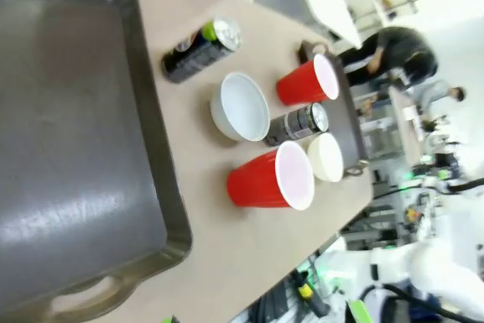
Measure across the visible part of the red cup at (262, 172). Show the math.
Physical span ≈ 12.4 cm
Endpoints: (231, 171), (312, 176)
Span in pixels = sqrt((312 - 231)^2 + (176 - 171)^2) = 81 px
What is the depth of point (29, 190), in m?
0.260
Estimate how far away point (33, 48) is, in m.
0.263
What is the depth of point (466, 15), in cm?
274.0
